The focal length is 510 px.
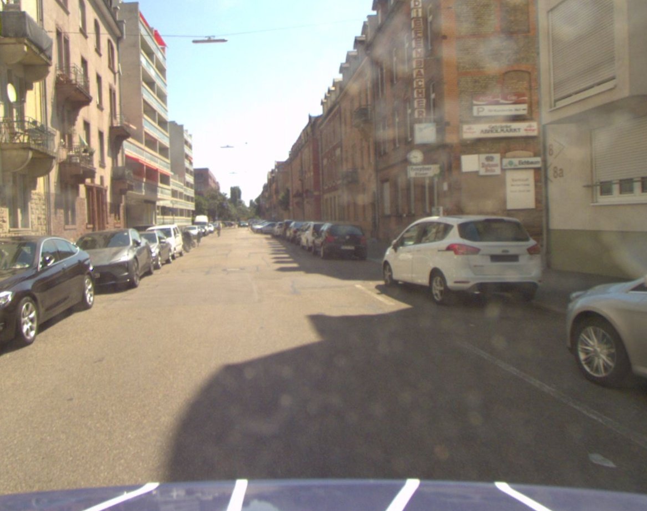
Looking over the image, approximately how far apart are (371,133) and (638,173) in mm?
22136

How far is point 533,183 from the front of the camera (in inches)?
833

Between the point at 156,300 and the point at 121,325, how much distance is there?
2.59 m

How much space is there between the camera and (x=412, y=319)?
8713 mm

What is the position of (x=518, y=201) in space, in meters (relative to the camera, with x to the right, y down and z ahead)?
(7.29, -2.16, 21.15)

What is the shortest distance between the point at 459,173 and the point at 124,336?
1632 centimetres

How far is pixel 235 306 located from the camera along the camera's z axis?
9.68 m

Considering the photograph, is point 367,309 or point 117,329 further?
point 367,309

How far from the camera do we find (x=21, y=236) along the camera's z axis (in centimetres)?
1651

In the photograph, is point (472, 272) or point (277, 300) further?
point (277, 300)

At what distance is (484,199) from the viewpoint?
68.8 feet

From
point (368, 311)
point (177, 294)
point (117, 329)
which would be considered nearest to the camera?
point (117, 329)

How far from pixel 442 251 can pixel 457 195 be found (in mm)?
12158

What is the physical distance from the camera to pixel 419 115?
20808mm

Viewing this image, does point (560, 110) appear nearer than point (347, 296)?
No

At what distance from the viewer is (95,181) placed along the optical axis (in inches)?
1020

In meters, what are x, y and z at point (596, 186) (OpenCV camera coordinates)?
(5.91, -1.57, 12.40)

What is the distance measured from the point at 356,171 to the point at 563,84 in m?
26.0

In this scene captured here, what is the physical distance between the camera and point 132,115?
132ft

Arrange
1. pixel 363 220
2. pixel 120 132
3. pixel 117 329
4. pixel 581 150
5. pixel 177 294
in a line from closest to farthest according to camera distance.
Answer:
pixel 117 329 → pixel 177 294 → pixel 581 150 → pixel 120 132 → pixel 363 220

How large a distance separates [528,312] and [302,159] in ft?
217

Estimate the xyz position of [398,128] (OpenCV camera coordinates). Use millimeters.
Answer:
(3748, -6853, 27885)

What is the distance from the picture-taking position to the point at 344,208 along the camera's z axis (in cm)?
4379
